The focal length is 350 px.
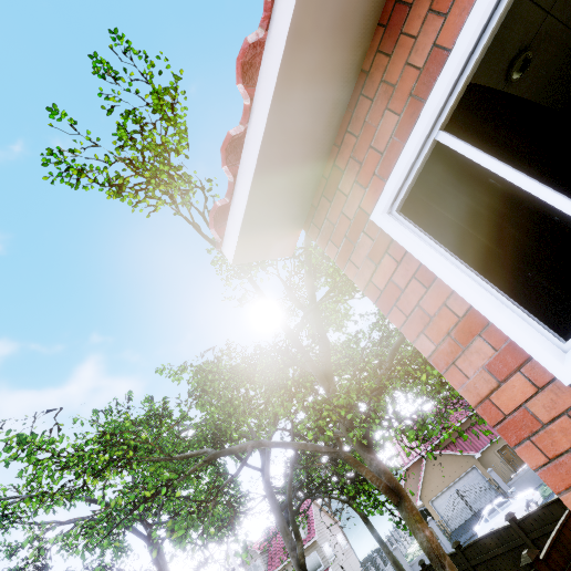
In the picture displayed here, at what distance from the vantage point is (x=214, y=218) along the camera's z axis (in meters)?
2.90

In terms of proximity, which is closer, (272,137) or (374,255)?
(272,137)

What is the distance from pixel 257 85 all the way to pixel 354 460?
9649 millimetres

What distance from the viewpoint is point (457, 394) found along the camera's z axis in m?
6.18

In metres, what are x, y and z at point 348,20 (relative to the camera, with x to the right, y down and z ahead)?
(0.36, -1.53, 2.00)

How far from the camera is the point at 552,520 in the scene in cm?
952

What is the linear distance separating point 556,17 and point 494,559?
46.8 feet

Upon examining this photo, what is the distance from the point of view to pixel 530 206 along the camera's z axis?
1756 mm

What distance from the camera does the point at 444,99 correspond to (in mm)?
1847

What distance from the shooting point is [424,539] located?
8588 millimetres

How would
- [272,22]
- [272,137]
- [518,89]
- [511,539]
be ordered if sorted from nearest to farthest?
[272,22] → [272,137] → [518,89] → [511,539]

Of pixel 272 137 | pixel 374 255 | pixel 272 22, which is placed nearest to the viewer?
pixel 272 22

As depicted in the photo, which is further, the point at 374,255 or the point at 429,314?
the point at 374,255

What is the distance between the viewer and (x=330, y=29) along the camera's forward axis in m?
1.98

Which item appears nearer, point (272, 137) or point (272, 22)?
point (272, 22)

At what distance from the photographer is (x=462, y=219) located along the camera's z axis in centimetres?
208

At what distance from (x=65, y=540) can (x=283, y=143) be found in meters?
33.9

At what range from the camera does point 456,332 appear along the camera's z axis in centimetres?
204

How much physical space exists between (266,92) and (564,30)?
324 centimetres

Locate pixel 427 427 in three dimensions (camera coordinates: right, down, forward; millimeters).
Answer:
(2616, 2604, 6516)

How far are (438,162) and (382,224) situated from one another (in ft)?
1.61

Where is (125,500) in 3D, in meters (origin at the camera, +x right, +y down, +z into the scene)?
(-8.57, 11.53, 19.46)

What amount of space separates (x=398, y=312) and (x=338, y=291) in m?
8.03
